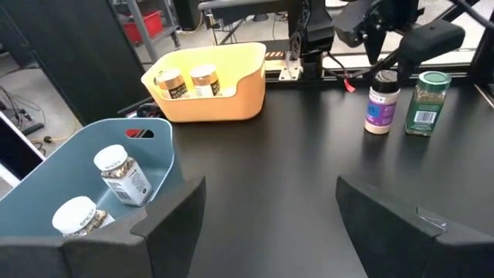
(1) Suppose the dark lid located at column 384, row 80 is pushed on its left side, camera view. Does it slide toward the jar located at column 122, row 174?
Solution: No
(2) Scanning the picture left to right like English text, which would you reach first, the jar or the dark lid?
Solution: The jar
